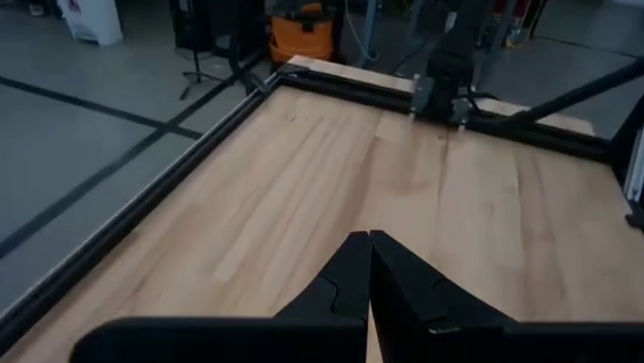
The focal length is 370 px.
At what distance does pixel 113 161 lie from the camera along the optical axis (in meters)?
2.00

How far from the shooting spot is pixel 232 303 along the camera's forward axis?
422mm

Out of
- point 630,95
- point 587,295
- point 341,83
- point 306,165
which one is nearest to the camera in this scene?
point 587,295

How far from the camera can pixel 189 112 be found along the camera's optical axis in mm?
2432

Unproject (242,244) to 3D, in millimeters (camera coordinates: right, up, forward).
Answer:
(-104, -83, 490)

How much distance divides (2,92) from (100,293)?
108.61 inches

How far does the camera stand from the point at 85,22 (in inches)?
118.24

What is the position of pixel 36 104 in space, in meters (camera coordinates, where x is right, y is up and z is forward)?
(-1.766, 0.478, 2.363)

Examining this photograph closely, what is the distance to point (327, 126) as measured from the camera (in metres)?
0.74

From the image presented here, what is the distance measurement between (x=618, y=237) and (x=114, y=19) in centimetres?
363.3

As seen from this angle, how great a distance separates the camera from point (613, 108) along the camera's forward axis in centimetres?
290.1

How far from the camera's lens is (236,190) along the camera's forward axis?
572 mm

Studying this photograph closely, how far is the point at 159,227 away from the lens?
50.1cm

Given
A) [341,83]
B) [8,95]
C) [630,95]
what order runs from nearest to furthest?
[341,83] → [8,95] → [630,95]

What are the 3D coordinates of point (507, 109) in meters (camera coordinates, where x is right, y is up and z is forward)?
(0.438, 0.169, 0.845)

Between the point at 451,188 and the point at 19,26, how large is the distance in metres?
4.04

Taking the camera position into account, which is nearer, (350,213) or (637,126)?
(350,213)

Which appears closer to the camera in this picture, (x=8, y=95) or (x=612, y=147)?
(x=612, y=147)

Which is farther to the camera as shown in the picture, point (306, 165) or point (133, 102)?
point (133, 102)

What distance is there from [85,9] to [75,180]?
1.81 metres

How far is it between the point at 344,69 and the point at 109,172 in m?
1.53

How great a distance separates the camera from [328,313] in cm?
6.1

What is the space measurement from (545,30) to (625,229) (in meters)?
4.67
